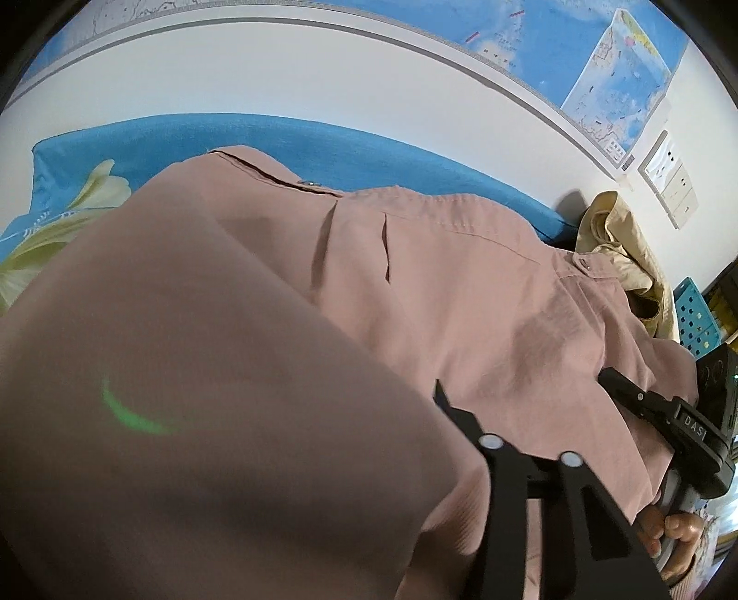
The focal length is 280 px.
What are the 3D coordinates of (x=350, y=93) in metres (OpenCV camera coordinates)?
(-0.014, -0.184, 0.184)

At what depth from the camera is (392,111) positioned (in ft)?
0.657

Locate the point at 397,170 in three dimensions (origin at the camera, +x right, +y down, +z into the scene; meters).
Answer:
(0.027, -0.131, 0.234)

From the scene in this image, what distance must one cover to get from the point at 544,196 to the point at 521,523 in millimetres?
346

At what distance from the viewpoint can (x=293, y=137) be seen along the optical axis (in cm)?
20.0

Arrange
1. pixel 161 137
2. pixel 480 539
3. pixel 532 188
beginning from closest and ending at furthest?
pixel 480 539 → pixel 161 137 → pixel 532 188

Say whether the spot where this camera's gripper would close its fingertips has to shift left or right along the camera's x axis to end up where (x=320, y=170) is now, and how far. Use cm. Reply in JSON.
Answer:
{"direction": "left", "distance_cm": 4.2}

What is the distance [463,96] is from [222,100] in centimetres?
21.0

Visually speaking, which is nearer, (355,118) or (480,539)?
(480,539)

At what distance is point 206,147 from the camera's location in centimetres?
18.9

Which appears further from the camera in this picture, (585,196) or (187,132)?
(585,196)

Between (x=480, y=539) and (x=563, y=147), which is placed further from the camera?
(x=563, y=147)

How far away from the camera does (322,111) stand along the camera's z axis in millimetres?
196

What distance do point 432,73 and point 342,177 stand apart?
0.127m

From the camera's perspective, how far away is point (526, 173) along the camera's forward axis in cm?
25.0

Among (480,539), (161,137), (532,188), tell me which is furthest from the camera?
(532,188)

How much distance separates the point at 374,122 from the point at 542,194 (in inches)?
8.36

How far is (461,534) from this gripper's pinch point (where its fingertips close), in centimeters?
8.6

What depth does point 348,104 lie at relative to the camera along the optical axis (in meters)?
0.193

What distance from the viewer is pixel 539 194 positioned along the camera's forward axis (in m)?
0.272

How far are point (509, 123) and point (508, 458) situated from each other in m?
0.281

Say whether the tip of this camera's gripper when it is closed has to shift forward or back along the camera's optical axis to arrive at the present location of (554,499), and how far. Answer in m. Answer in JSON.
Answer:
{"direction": "back", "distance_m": 0.076}

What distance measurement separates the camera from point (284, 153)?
0.685 ft

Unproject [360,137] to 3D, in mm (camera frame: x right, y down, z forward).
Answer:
(-7, -153, 213)

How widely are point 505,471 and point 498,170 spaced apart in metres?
0.289

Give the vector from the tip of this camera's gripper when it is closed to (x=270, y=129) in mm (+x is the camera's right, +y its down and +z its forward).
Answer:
(-82, -191, 62)

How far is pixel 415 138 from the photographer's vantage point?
22.3cm
